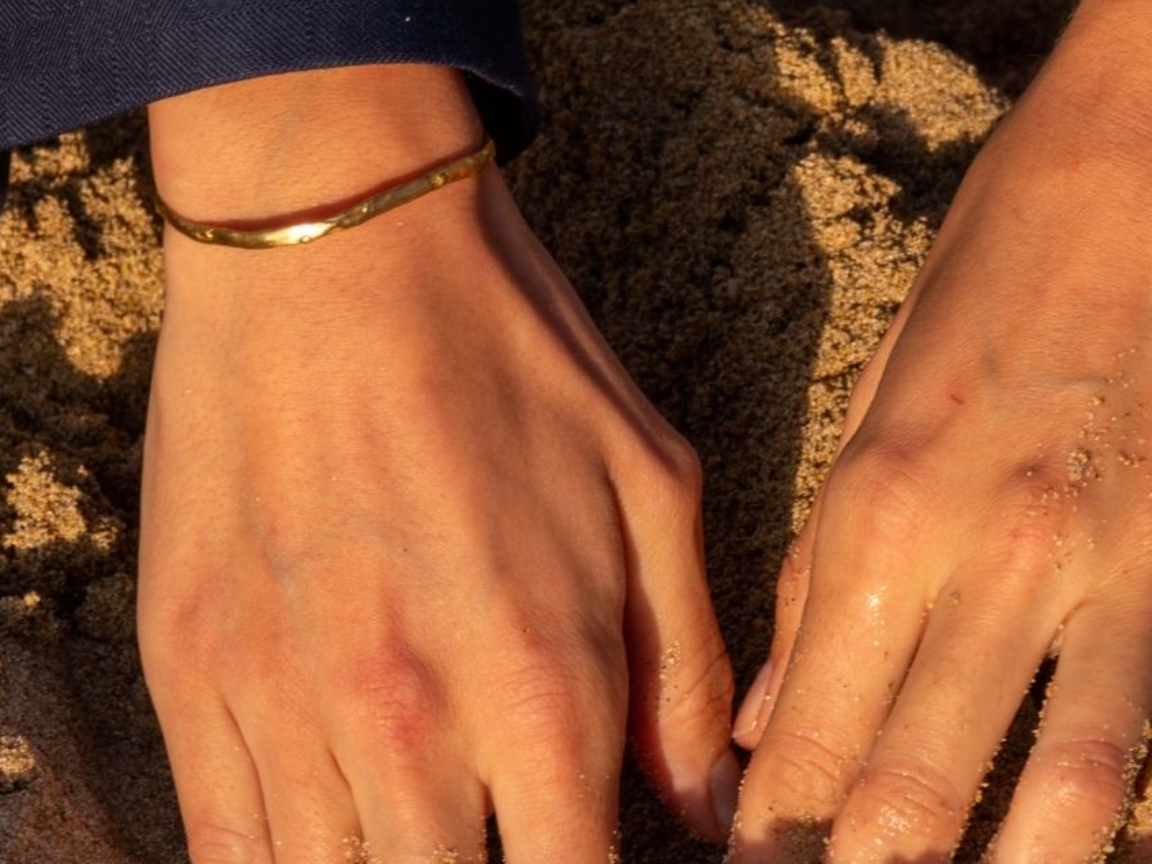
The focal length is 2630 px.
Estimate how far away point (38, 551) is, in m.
0.504
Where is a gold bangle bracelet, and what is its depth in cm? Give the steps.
Pixel: (334, 220)
Opposite edges: (183, 235), (492, 158)
Size in pixels = √((492 - 183)² + (235 - 158)²) = 318 px
Real size ≈ 5.6 cm
Distance from the camera = focal length · real size / size in pixels = 2630 · 5.6 / 318 = 46.3 cm
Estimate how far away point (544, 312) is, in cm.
47.0
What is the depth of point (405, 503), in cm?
44.6
